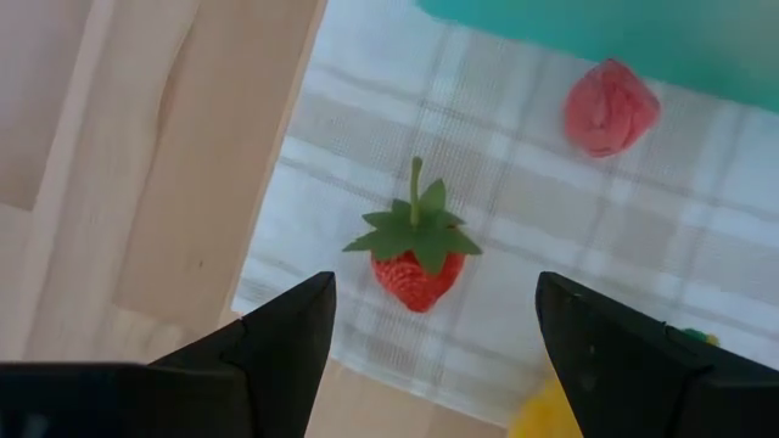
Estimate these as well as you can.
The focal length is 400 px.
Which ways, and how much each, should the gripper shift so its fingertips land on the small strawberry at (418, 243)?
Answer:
That's 0 cm to the left, 1 cm up and 2 cm forward.
